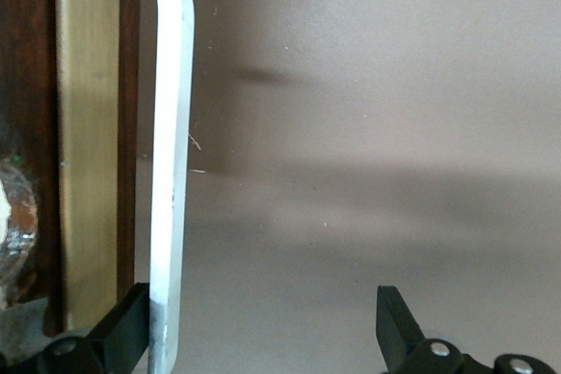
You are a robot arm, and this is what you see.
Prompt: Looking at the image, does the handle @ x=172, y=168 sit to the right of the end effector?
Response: no

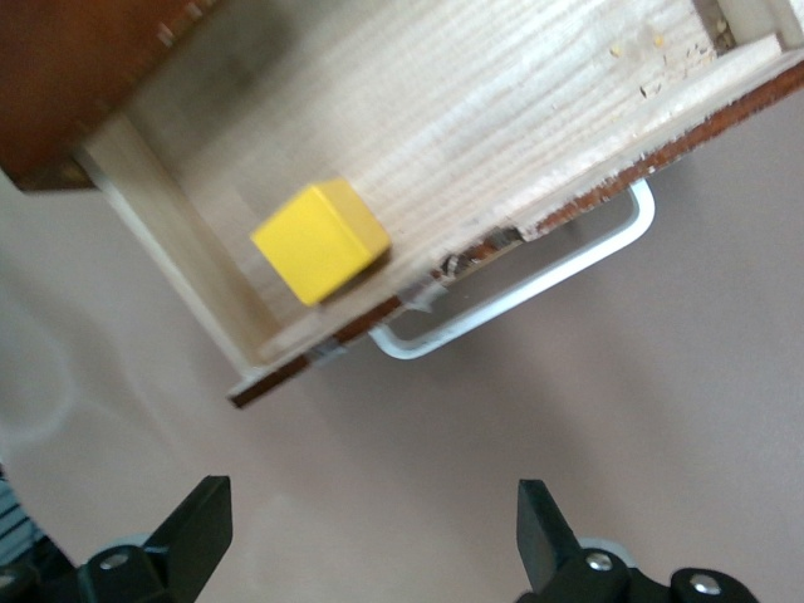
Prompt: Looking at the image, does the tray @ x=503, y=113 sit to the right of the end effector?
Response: yes

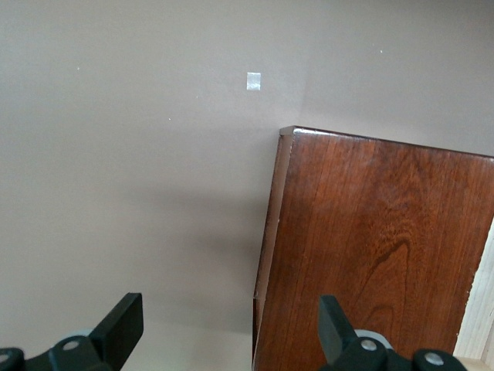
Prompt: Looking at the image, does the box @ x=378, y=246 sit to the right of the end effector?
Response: yes

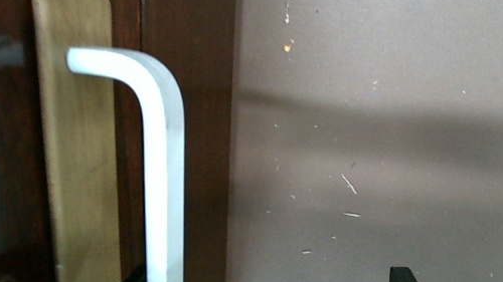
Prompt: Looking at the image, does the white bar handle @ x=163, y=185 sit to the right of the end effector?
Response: no

